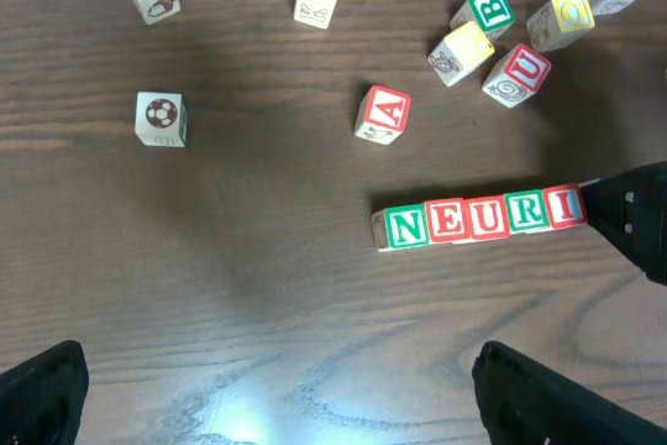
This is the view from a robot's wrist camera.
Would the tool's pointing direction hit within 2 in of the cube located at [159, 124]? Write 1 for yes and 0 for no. 0
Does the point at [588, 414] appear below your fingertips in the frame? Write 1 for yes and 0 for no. 1.
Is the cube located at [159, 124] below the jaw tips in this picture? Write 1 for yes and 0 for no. 0.
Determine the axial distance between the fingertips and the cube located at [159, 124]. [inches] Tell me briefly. Looks like 8.2 in.
